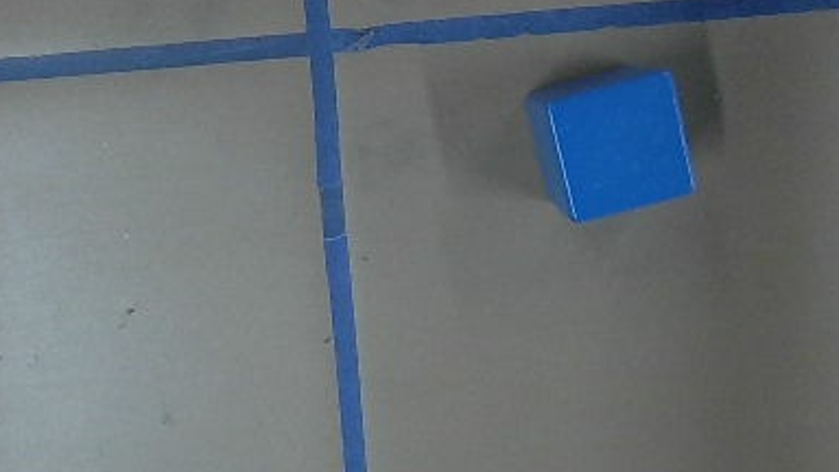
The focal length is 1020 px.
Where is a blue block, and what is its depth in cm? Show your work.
Pixel: (608, 132)
Opposite edges: (595, 77), (627, 209)
Size in pixels = √((627 − 595)² + (209 − 77)²) = 136 px
Physical size ≈ 5.2 cm
Distance from the camera = focal length × physical size ÷ size in pixels = 1020 × 5.2 ÷ 136 = 39.0 cm
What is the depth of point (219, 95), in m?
0.432
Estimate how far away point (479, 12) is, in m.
0.426
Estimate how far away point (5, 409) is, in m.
0.458
